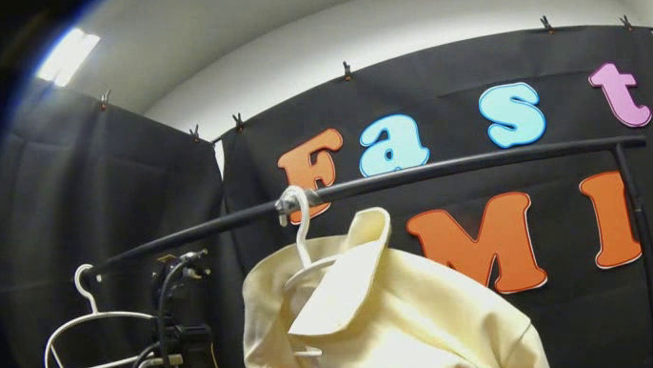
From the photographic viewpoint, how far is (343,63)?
1290 mm

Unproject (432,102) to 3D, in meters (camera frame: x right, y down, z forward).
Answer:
(0.341, -0.331, 0.982)

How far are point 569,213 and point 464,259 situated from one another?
0.36m

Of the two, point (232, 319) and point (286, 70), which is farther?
point (286, 70)

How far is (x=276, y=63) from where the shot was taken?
1539mm

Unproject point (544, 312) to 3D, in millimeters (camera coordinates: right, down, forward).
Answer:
(598, 404, 621)

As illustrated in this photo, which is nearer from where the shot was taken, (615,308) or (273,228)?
(615,308)

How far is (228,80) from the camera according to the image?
1738 millimetres

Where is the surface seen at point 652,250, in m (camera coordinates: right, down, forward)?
(0.396, 0.073, 0.205)

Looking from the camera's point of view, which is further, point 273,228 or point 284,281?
point 273,228

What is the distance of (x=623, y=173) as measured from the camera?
25.1cm

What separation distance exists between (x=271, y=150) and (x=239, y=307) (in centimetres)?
74.0

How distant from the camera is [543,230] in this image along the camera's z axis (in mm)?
685

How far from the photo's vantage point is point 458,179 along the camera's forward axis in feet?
2.81

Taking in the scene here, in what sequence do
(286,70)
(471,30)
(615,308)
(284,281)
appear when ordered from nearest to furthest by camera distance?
(284,281) → (615,308) → (471,30) → (286,70)

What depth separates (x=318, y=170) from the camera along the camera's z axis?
115.7 centimetres

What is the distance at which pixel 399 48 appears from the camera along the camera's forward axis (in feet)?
3.84

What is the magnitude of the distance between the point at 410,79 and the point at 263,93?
0.77 m

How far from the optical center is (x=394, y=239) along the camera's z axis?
917 mm

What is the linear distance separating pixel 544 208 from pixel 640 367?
0.72 meters

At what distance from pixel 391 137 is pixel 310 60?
71.8cm

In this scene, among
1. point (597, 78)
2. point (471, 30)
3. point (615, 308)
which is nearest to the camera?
point (615, 308)

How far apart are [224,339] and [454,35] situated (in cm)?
160.7
